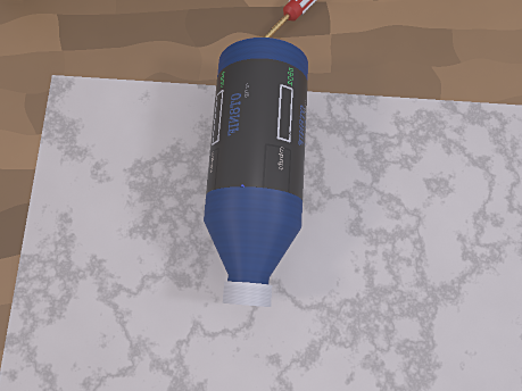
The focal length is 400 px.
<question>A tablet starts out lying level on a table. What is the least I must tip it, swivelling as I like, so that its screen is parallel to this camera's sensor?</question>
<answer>About 16 deg</answer>
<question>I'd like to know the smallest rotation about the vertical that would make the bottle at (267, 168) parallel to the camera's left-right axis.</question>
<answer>About 86 deg</answer>
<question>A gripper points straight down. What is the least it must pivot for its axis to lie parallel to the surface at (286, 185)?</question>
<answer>About 57 deg</answer>
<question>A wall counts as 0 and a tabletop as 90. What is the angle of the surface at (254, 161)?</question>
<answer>About 84 deg</answer>
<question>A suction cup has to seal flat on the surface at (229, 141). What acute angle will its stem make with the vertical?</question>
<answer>About 38 deg</answer>
